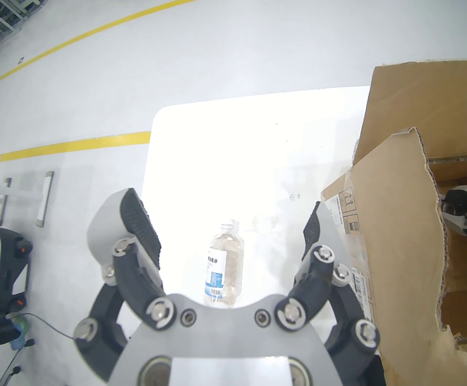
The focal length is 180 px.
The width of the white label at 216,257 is 3.7cm.
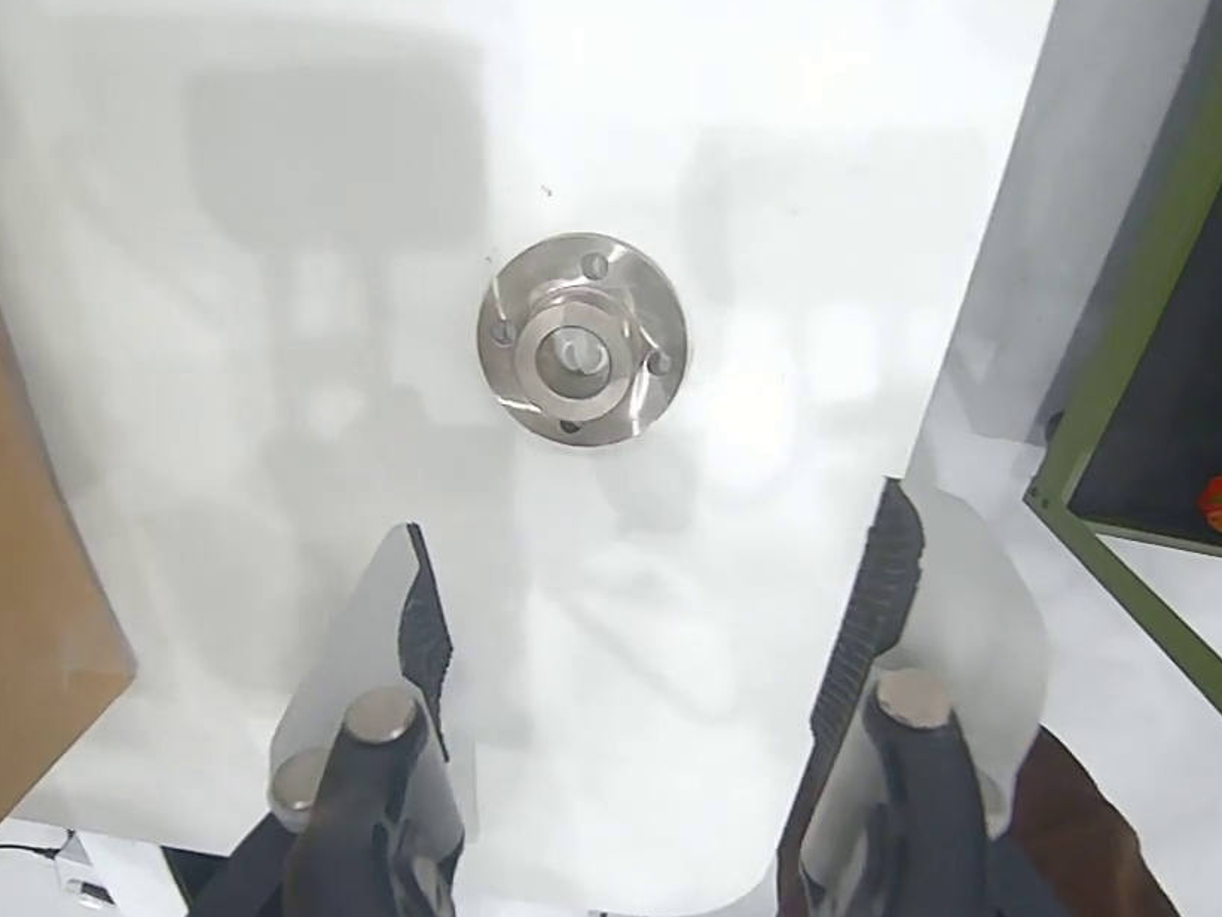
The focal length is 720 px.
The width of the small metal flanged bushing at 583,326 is 5.4cm.
